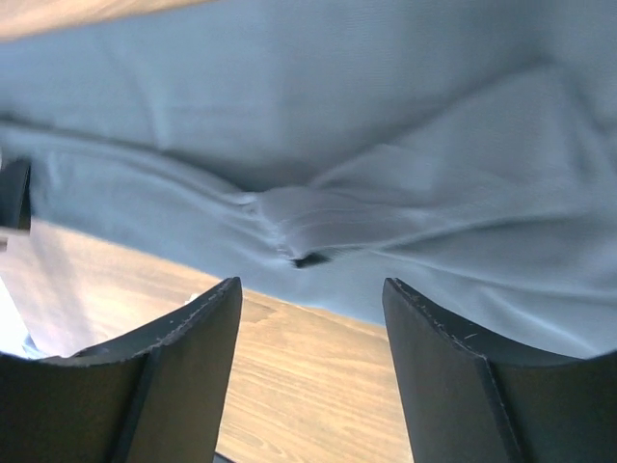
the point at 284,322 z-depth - 0.29 m
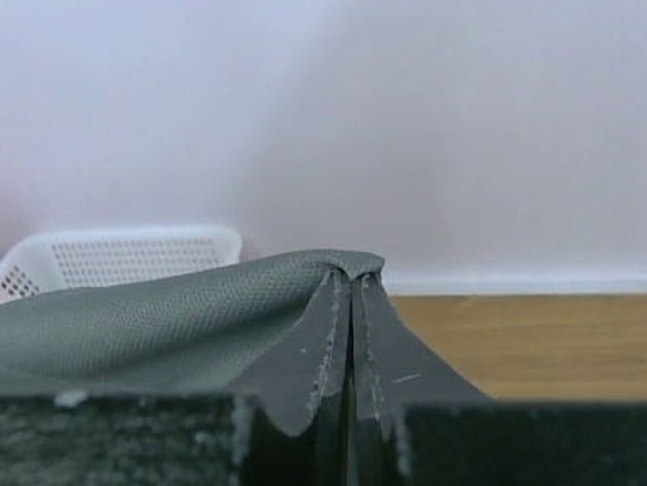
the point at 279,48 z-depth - 0.63 m
